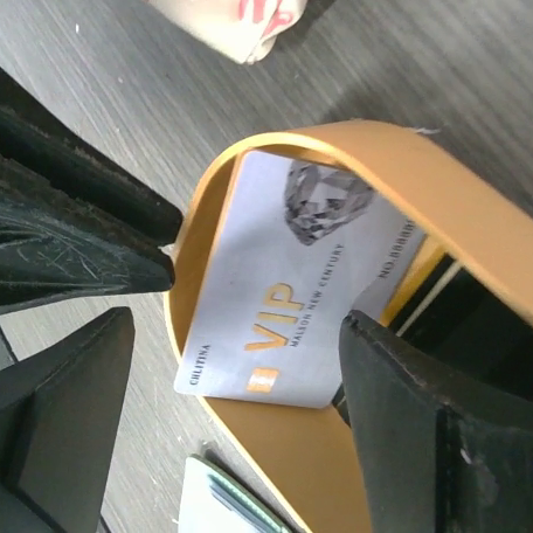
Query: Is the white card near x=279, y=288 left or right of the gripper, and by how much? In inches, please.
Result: Just about 0.5 inches right.
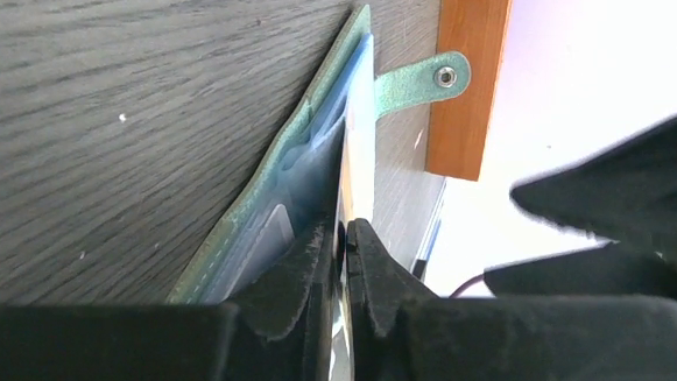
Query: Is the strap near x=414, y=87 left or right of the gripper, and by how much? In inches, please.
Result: Just about 1.2 inches right.
